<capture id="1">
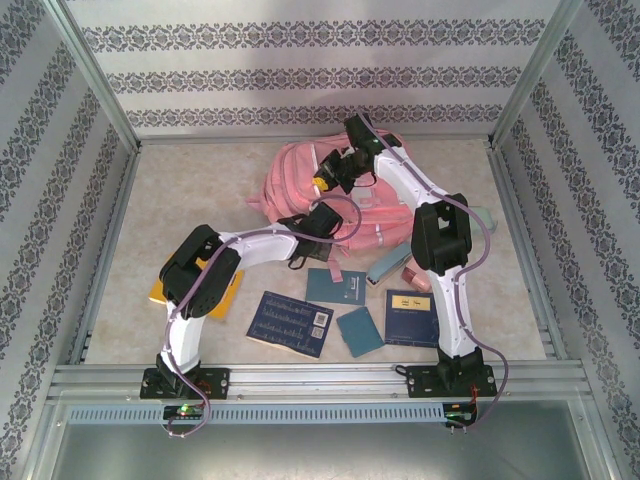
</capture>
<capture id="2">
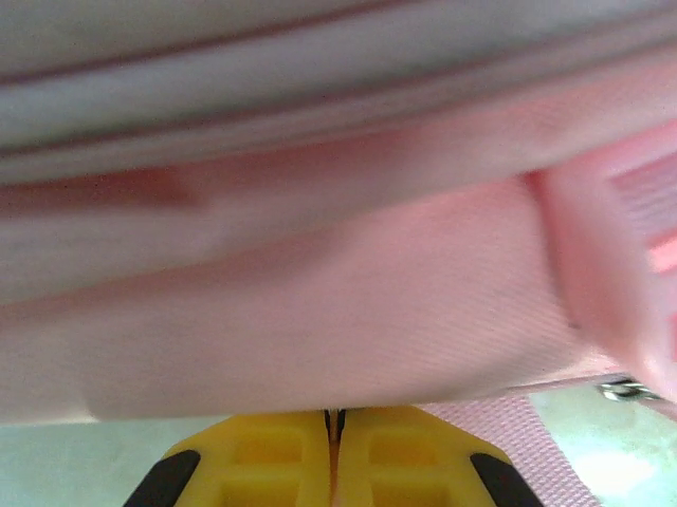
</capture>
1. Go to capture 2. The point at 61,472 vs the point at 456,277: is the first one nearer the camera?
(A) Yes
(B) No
B
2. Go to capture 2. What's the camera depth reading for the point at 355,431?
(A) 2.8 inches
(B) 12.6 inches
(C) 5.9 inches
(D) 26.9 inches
A
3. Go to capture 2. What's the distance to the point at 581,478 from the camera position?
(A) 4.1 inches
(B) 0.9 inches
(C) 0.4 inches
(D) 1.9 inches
A
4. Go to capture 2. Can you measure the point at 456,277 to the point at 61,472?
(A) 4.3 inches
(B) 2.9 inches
A
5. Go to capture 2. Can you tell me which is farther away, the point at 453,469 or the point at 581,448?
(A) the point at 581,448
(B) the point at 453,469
A
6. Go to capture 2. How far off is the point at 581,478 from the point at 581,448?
0.3 inches.
